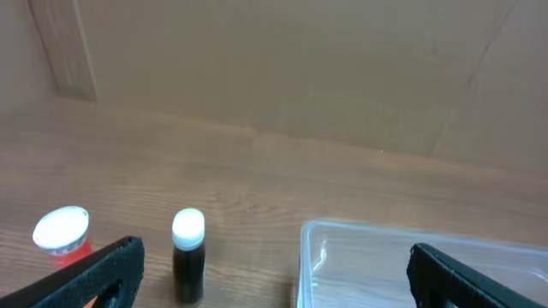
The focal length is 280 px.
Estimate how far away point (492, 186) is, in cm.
61.4
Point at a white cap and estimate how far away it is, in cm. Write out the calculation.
Location: (189, 221)
Opposite edges: (188, 208), (188, 250)
Size in pixels = 250 - 208 = 42 px
True size: about 4.1 cm
Depth = focal length * true size / size in pixels = 280 * 4.1 / 42 = 27.3 cm
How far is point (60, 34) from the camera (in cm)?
57.4
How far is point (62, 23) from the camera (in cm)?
56.1
